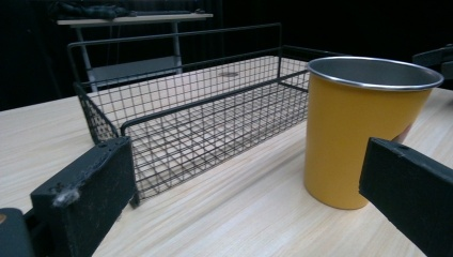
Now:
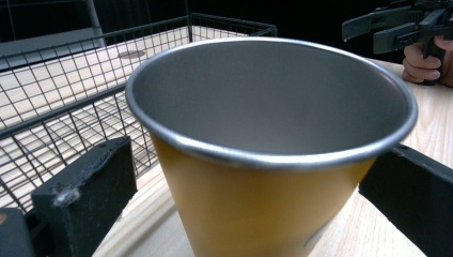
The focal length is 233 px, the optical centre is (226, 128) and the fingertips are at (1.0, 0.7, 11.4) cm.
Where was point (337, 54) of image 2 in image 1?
[402, 65]
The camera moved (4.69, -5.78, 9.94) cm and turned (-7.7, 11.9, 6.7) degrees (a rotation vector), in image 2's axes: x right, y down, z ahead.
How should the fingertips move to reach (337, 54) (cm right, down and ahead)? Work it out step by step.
In image 1: (402, 65)
Lens distortion: small
Without the rotation = (402, 65) rotated by (7.7, -11.9, -6.7) degrees = (333, 23)
Disparity in y = 23 - 54 = -31 px
Pixels from centre = 23 - 128 = -105 px
Depth = (focal length * move down - pixels from centre * move ahead) / disparity = (233 * (-5.78) - (-105) * 9.94) / (-31) = (-1346.74 - (-1043.7)) / (-31) = -303.04 / (-31) = 9.8 cm
Right of the camera = (x - centre x) * depth / focal length = (337 - 226) * 9.8 / 233 = 4.7 cm
Down from the camera = (y - centre y) * depth / focal length = (54 - 128) * 9.8 / 233 = -3.1 cm
From the fingertips = (right, down, depth) - fingertips = (4.7, -3.1, 9.8) - (1.0, 0.7, 11.4) = (3.7, -3.8, -1.6) cm
Would closing now pinch that exact spot? no
